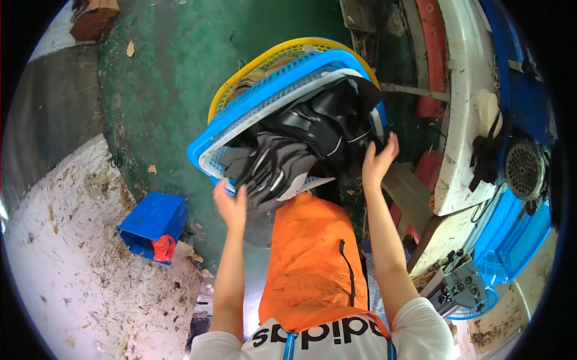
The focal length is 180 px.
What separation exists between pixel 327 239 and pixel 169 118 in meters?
1.05

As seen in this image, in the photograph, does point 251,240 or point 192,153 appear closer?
point 192,153

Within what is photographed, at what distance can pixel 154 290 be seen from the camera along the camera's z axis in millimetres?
1070

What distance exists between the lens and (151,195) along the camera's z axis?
3.762ft

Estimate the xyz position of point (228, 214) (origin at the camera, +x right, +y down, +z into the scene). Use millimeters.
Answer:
(-133, 74, 456)

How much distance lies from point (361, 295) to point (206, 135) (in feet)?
2.06

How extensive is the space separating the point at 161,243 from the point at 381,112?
1131 millimetres

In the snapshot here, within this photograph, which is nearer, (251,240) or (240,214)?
(240,214)

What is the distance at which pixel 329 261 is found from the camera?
20.56 inches

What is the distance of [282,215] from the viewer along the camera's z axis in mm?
684

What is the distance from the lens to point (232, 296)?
355 millimetres

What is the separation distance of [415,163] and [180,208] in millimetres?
1633

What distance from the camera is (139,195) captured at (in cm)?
121.5

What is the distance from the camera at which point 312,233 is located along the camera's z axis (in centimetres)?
57.8

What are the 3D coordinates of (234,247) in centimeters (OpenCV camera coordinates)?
(-11.5, 15.2, 42.4)

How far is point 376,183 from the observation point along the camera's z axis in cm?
40.1

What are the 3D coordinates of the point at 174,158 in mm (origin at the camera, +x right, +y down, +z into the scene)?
(-685, -177, 1042)

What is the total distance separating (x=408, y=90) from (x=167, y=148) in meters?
1.39

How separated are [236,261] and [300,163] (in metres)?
0.32

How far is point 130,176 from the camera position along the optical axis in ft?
3.67
